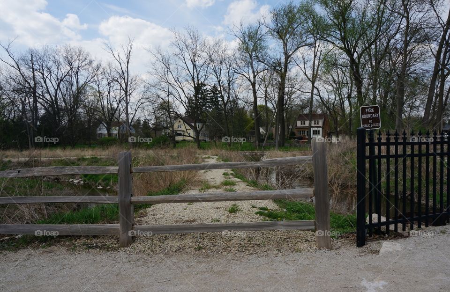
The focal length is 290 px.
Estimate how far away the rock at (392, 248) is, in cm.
400.0
